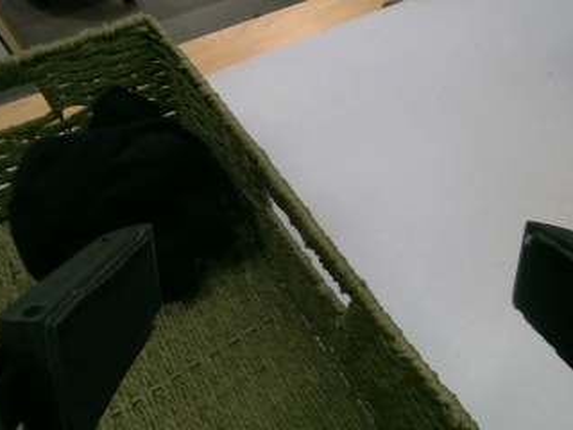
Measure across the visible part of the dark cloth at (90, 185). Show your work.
Physical size: about 12.4 cm
Edges: (16, 173), (225, 208)
Apparent size = sqrt((225 - 16)^2 + (208 - 173)^2) = 212 px
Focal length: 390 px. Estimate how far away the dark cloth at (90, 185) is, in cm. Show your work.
Distance = focal length * physical size / apparent size = 390 * 12.4 / 212 = 22.8 cm
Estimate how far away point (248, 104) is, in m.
0.392
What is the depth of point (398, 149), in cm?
36.5
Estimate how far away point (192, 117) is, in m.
0.284
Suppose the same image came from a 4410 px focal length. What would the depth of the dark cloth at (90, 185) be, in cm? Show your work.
Distance = focal length * physical size / apparent size = 4410 * 12.4 / 212 = 257.9 cm
